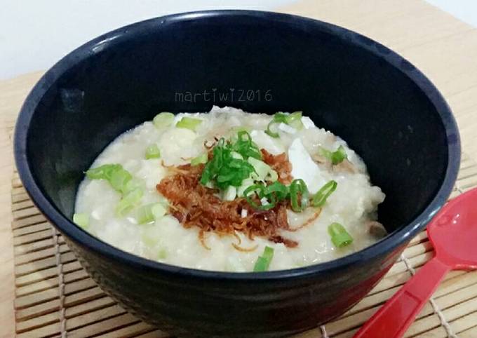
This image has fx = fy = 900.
> Estimate how far from the lens the spot at x=355, y=219 is. (in cm) No need to be exact. Answer in JSON.
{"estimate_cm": 33}
> Which is farther out, the congee at x=231, y=193 or the spot at x=461, y=47? Answer in JSON.
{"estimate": "spot at x=461, y=47"}
> What's the depth to the scallion slice at x=102, y=171? (in cm) No need to be exact. Answer in JSON.
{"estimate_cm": 35}
> Tell me the distance between the camera and the spot at x=284, y=141. (in cm) No need to be exact. Answer in JSON.
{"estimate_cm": 36}
> Are the camera and the spot at x=327, y=76 more than 22 centimetres apart? Answer in JSON.
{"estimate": true}
